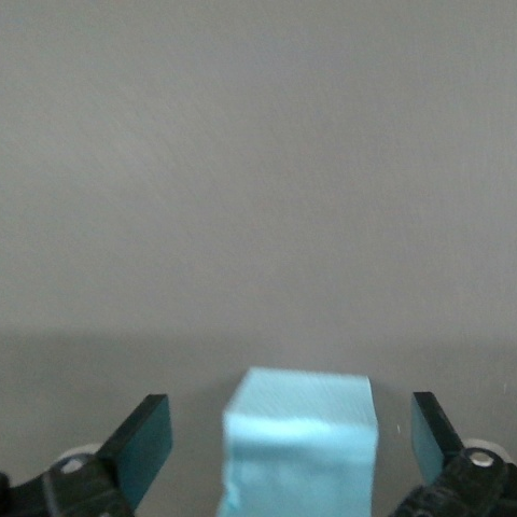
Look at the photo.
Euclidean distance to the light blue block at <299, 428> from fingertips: 0.7 centimetres.
